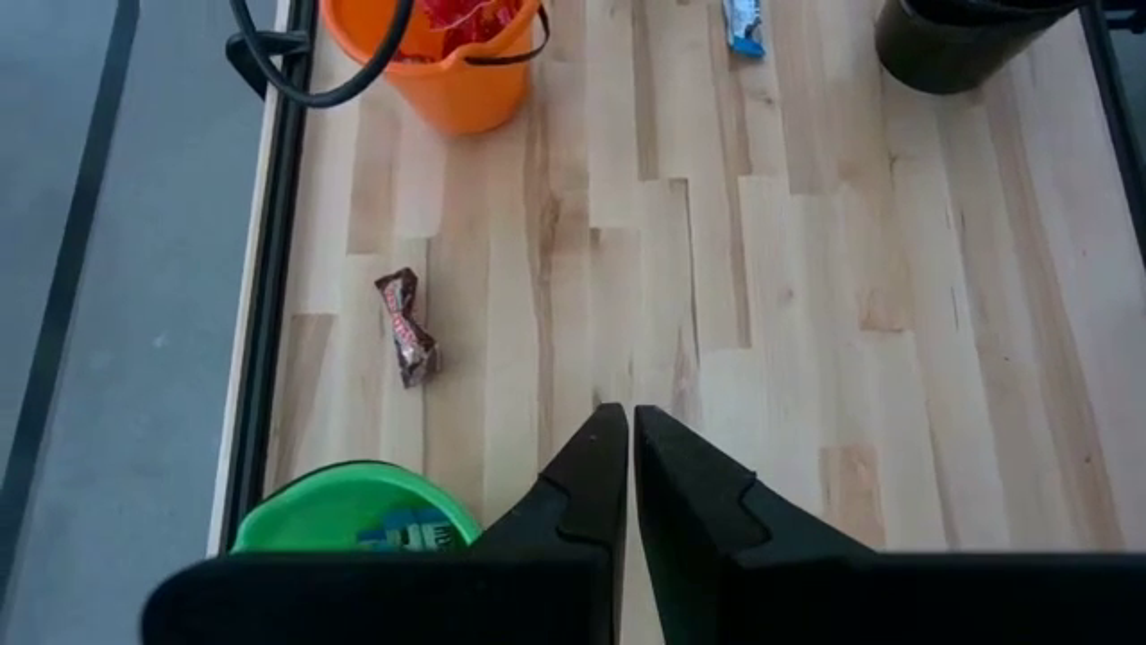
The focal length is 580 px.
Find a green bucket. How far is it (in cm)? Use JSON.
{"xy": [332, 504], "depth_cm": 36.9}
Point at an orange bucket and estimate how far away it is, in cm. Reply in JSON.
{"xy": [462, 90], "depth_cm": 44.2}
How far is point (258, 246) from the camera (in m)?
0.510
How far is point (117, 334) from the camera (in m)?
1.424
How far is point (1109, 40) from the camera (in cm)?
51.3
